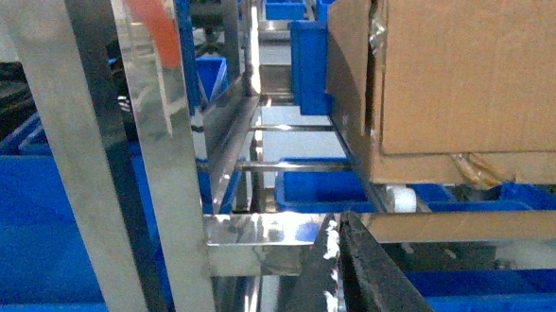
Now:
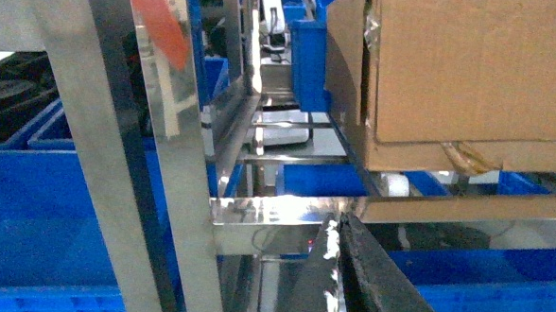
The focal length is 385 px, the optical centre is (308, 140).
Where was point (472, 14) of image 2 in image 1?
[485, 17]
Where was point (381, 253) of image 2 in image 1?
on the gripper
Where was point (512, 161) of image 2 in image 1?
[526, 173]
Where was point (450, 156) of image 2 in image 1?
[460, 168]
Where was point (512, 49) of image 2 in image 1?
[527, 55]
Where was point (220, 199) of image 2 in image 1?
[215, 216]
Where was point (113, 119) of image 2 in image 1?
[96, 133]
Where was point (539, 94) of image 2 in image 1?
[555, 102]
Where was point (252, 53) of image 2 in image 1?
[251, 52]
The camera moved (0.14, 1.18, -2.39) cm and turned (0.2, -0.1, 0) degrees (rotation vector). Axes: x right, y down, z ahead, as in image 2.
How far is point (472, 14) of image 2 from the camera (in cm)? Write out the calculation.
In image 1: (485, 17)
Lens distortion: small
With the camera's turn undone = (485, 17) rotated by (-0.2, 0.1, 0) degrees = (486, 18)
Parallax in x = 486 - 472 = 14 px
Pixels from centre = 486 - 308 = 178 px
Depth = (focal length × move right - pixels from centre × move ahead) / parallax = (385 × 0.14 - 178 × (-2.39)) / 14 = (53.9 - (-425.42)) / 14 = 479.32 / 14 = 34.2 cm
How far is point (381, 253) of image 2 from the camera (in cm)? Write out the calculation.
In image 1: it moves with the camera, so can't triangulate
Depth by eye ≈ 8.1 cm
